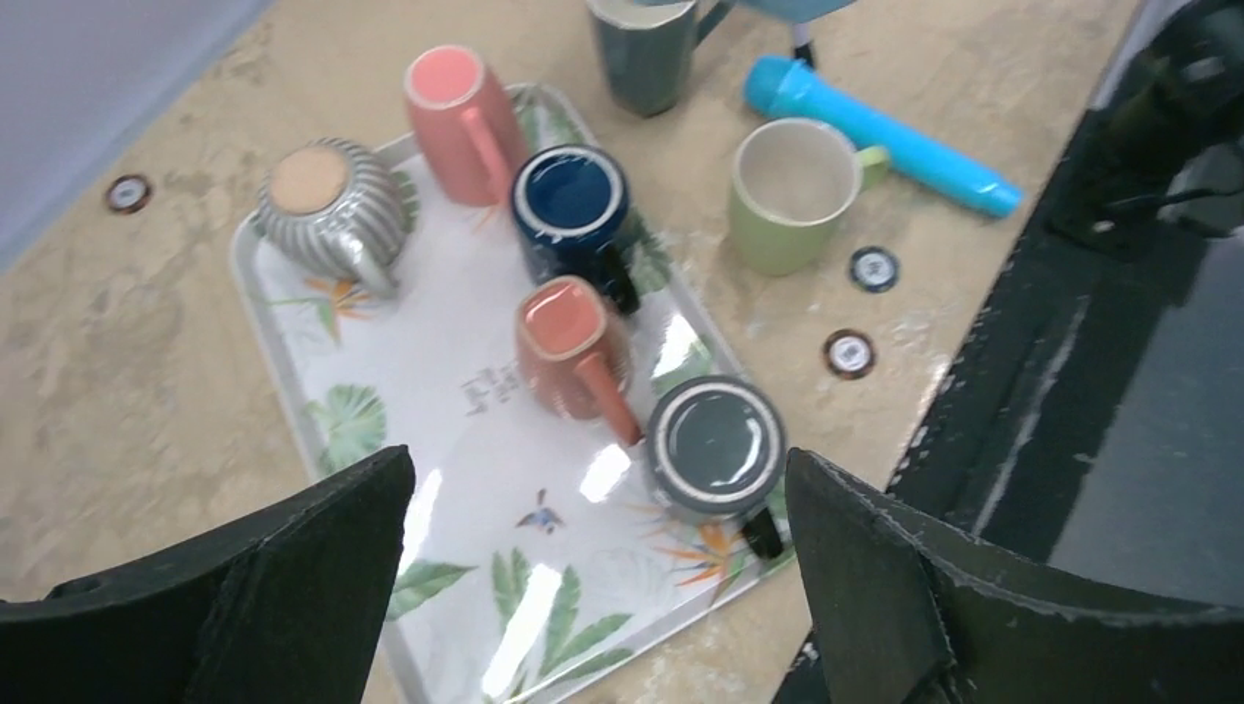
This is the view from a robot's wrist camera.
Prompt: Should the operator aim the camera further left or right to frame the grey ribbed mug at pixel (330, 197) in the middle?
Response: left

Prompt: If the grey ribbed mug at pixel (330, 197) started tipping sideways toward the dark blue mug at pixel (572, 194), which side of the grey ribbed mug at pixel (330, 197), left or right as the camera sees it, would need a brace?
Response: right

